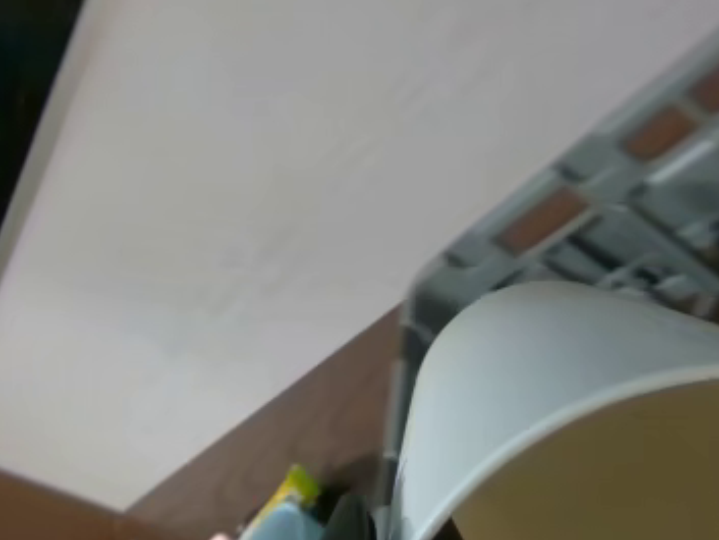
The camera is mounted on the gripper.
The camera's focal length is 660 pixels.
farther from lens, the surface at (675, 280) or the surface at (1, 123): The surface at (1, 123).
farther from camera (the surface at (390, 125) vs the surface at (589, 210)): The surface at (390, 125).
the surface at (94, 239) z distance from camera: 692 millimeters.
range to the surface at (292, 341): 759 millimeters.
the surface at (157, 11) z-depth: 496 millimeters.
